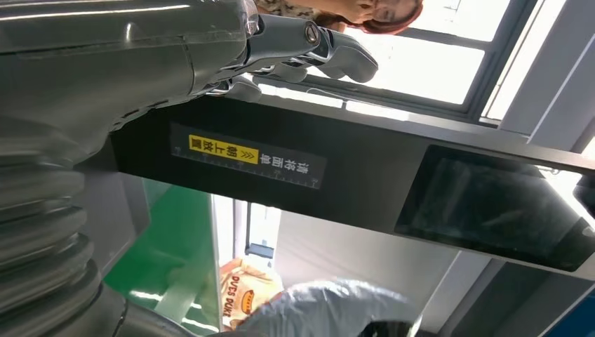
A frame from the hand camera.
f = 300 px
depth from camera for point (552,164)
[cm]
20cm.
